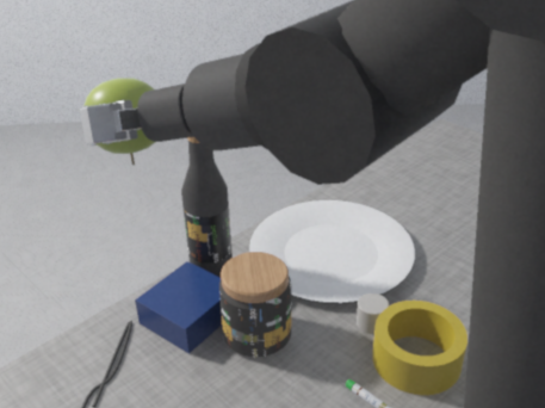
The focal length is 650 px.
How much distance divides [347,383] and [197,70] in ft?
1.401

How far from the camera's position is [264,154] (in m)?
2.881

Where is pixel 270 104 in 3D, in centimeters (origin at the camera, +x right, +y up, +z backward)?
(-0.1, 6.0, -39.2)

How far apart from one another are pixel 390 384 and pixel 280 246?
0.923ft

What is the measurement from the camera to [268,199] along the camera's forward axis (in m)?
2.580

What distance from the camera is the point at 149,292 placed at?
32.01 inches

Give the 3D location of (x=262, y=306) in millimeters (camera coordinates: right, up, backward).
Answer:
(-11, -115, -728)

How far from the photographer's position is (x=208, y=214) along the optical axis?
0.819 meters

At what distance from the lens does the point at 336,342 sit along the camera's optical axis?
79.4cm

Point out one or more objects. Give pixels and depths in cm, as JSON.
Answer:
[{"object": "box", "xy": [183, 307], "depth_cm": 79.0}, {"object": "plate", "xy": [336, 249], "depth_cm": 94.0}]

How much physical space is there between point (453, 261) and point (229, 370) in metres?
0.364

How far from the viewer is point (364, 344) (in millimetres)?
791

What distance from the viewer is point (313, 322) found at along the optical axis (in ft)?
2.702

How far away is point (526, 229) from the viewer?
28.7cm
